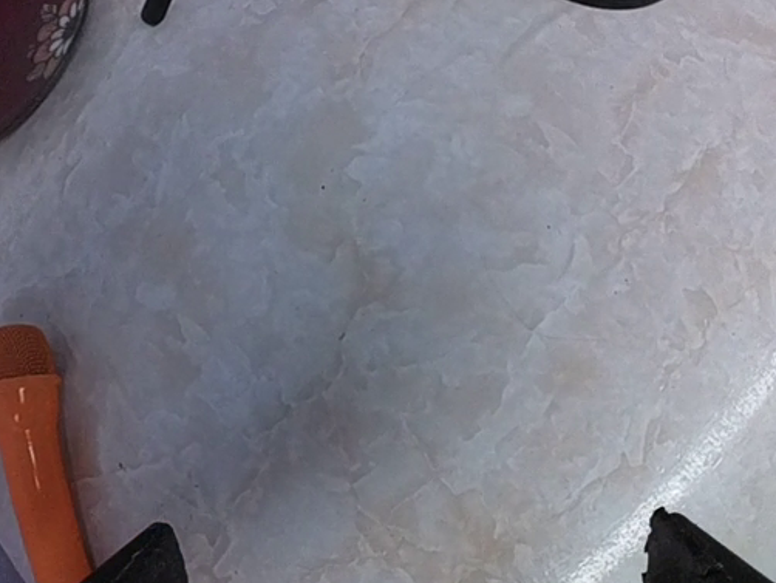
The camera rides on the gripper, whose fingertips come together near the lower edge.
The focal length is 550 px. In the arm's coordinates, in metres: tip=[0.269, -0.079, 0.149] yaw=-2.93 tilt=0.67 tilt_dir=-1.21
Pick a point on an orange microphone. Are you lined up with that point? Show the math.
Orange microphone: at (17, 378)
Going straight down, the gripper lands at: (452, 463)
Error right in the picture ≈ -0.209 m
Error up in the picture ≈ 0.034 m
Picture right, in the arm's axes = (cos(yaw), sin(yaw)) = (cos(-2.93), sin(-2.93)) = (-0.978, -0.210)
Picture up, in the arm's axes = (-sin(yaw), cos(yaw)) = (0.210, -0.978)
Move = error right × picture right + error up × picture up = -0.209 × (-0.978, -0.210) + 0.034 × (0.210, -0.978) = (0.212, 0.011) m
Target = tip + move = (0.269, -0.079) + (0.212, 0.011) = (0.481, -0.068) m
Distance to move = √(0.212² + 0.011²) = 0.212 m
Lined up (within 0.02 m)? 0.212 ≥ 0.02, so no
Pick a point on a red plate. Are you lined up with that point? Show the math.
Red plate: at (11, 53)
Going straight down, the gripper lands at: (452, 463)
Error right in the picture ≈ -0.309 m
Error up in the picture ≈ 0.266 m
Picture right, in the arm's axes = (cos(yaw), sin(yaw)) = (cos(-2.93), sin(-2.93)) = (-0.978, -0.210)
Picture up, in the arm's axes = (-sin(yaw), cos(yaw)) = (0.210, -0.978)
Move = error right × picture right + error up × picture up = -0.309 × (-0.978, -0.210) + 0.266 × (0.210, -0.978) = (0.358, -0.195) m
Target = tip + move = (0.269, -0.079) + (0.358, -0.195) = (0.627, -0.274) m
Distance to move = √(0.358² + (-0.195)²) = 0.408 m
Lined up (within 0.02 m)? 0.408 ≥ 0.02, so no
